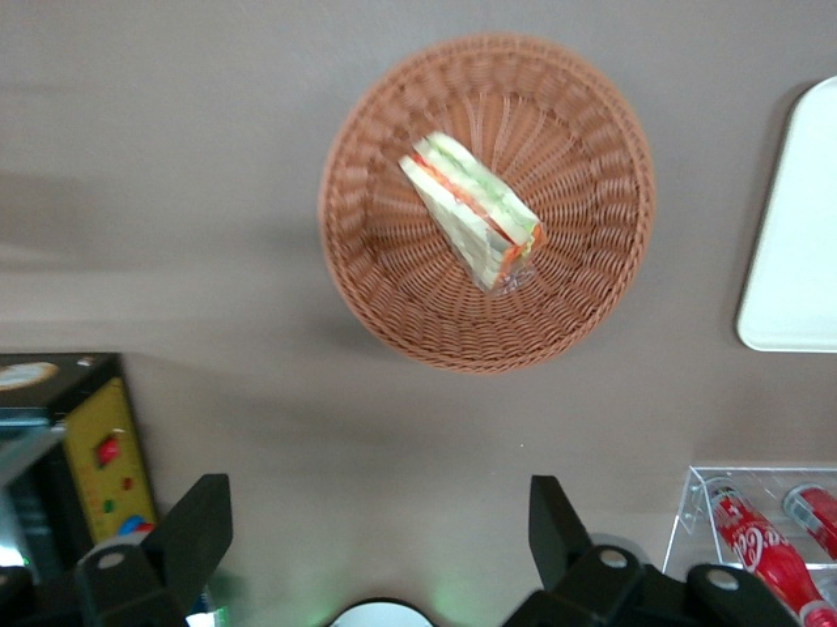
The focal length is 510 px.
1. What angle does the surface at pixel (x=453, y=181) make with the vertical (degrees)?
40°.
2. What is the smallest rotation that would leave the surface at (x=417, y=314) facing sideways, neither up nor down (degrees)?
30°.
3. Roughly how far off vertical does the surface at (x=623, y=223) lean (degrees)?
35°.
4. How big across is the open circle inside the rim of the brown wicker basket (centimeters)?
27.4 centimetres.
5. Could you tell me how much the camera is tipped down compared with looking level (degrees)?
71°.
